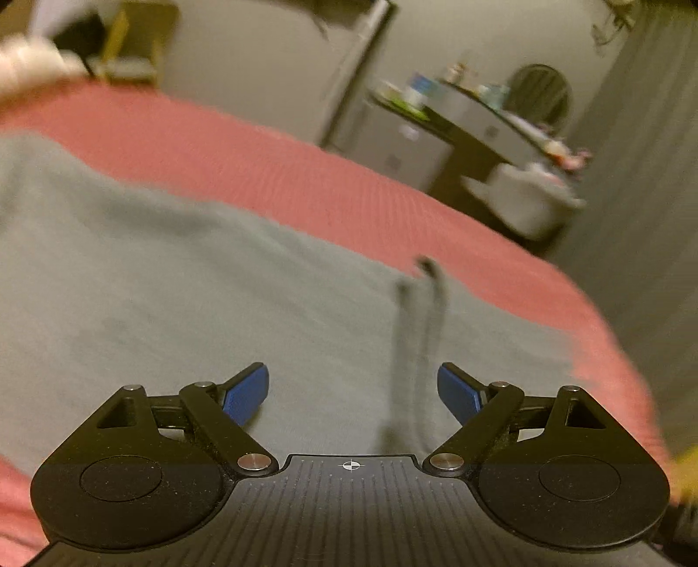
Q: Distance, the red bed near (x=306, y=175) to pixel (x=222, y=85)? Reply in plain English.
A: The vector from the red bed near (x=306, y=175) to pixel (x=222, y=85) has a length of 1.54 m.
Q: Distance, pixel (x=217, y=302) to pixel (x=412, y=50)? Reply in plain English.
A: The vector from pixel (x=217, y=302) to pixel (x=412, y=50) has a length of 1.74 m.
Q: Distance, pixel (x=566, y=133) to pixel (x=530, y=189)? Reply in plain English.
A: The vector from pixel (x=566, y=133) to pixel (x=530, y=189) has a length of 0.89 m.
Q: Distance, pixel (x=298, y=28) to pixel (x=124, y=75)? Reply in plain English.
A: The vector from pixel (x=298, y=28) to pixel (x=124, y=75) has a length of 0.92 m.
